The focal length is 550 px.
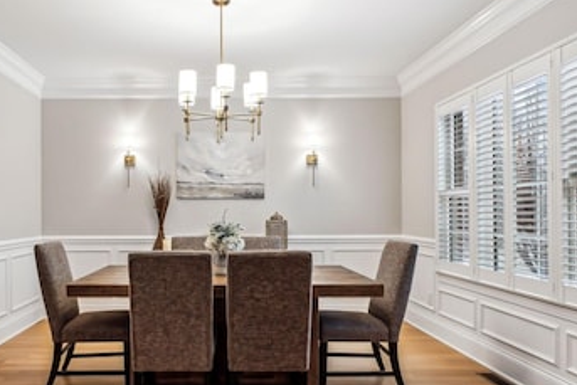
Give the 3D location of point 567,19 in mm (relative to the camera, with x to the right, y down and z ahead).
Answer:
(1555, -966, 3279)

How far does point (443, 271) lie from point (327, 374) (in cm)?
180

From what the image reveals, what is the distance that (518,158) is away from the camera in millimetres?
3714

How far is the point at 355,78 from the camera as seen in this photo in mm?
5898

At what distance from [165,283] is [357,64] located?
135 inches

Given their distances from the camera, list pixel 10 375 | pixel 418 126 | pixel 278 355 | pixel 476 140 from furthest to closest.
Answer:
pixel 418 126, pixel 476 140, pixel 10 375, pixel 278 355

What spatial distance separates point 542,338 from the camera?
341 cm

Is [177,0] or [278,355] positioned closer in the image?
[278,355]

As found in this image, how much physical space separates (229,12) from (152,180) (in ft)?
7.83

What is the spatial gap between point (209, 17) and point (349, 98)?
7.71ft

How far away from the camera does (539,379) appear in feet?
11.3

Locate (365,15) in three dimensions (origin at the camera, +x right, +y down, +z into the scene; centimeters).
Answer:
(54, -126, 407)

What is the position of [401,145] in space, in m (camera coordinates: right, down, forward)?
(1.18, -0.49, 6.01)

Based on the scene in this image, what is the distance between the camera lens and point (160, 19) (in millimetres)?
3997

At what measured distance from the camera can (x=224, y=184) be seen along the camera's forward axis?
578 cm

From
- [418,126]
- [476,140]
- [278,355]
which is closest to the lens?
[278,355]

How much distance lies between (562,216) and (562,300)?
0.47 meters

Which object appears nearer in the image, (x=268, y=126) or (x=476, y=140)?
(x=476, y=140)

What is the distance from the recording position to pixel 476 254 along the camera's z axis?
4267 millimetres

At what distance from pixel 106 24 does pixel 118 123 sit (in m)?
1.78

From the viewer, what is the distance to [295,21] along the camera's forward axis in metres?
4.11

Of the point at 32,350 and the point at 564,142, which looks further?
the point at 32,350

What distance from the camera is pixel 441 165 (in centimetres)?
499
